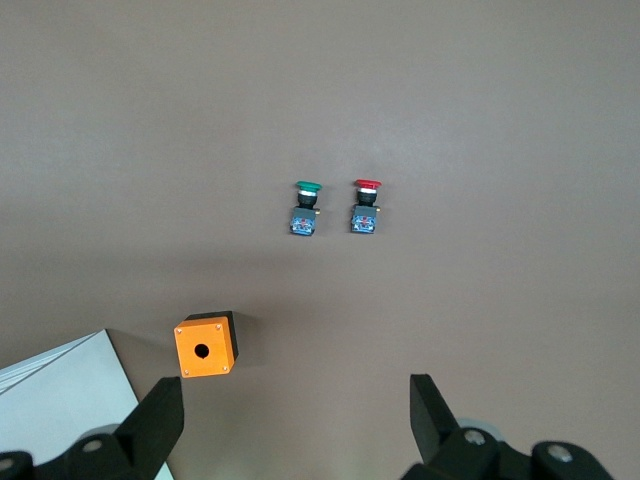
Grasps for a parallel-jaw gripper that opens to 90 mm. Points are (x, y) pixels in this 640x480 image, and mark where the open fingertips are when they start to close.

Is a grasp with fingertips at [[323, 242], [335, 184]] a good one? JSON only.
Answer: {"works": false, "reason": "misses"}

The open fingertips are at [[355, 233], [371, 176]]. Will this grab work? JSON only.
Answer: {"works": true}

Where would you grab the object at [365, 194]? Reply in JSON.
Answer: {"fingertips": [[347, 203], [384, 208]]}

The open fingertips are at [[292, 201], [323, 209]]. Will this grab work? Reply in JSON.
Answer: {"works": true}

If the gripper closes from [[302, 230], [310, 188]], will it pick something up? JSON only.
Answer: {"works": false, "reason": "too_narrow"}

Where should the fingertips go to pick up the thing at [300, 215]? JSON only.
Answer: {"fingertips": [[288, 205], [323, 211]]}

